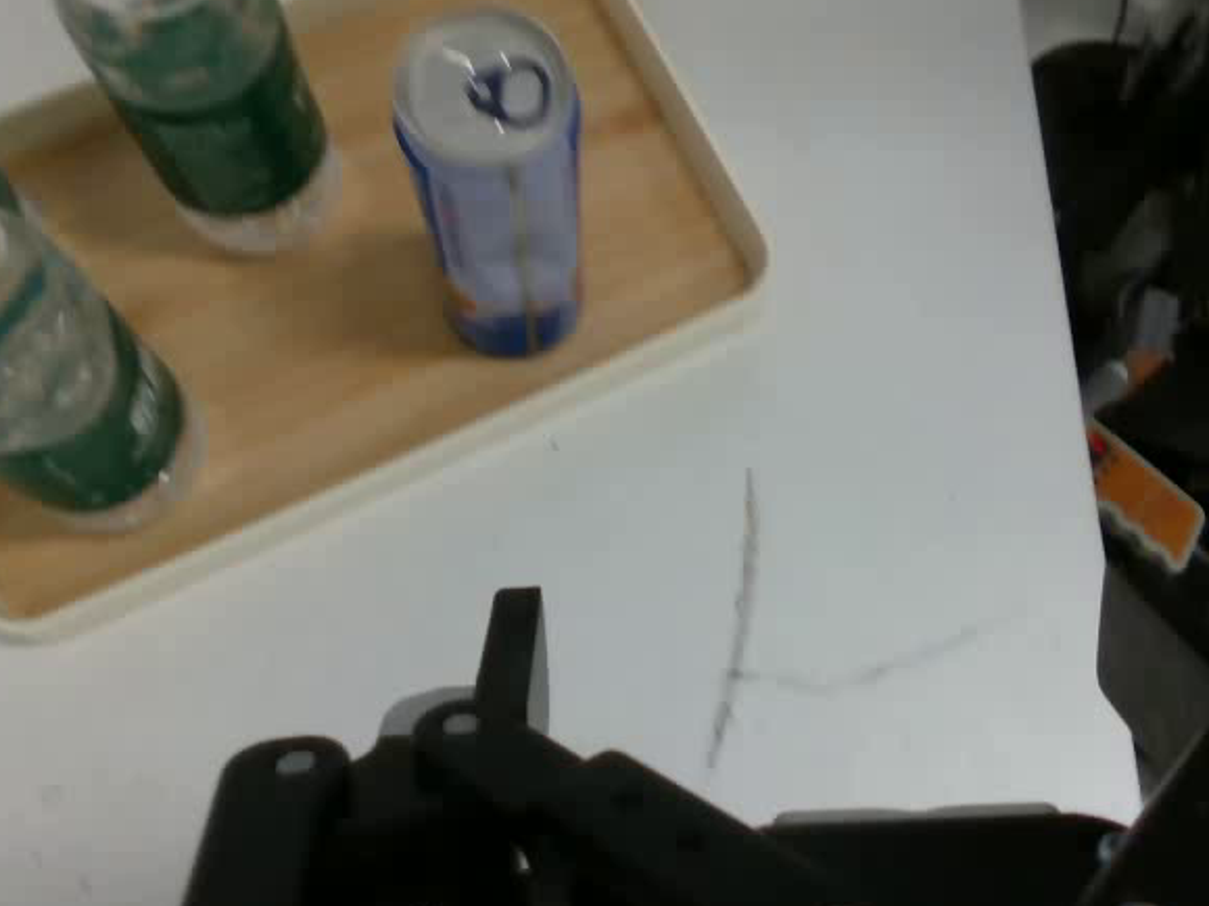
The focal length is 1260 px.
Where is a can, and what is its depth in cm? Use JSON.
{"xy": [493, 178], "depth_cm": 35.2}
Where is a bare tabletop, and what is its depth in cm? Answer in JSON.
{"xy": [882, 385], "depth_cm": 47.5}
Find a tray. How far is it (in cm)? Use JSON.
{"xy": [654, 299], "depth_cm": 48.5}
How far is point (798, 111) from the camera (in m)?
0.513
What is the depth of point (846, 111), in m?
0.513
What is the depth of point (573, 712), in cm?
43.4
